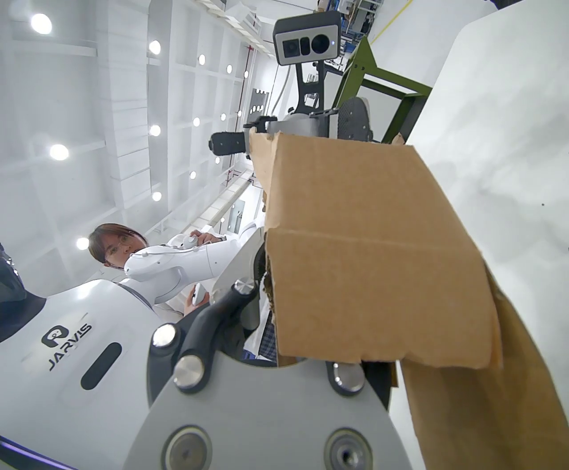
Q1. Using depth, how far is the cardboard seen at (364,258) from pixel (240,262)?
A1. 5.8 centimetres

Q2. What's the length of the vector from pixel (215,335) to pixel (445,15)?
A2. 242.9 centimetres

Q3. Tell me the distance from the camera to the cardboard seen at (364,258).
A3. 6.4 centimetres

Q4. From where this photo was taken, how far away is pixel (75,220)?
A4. 344.1 centimetres

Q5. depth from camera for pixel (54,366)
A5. 25.2 centimetres

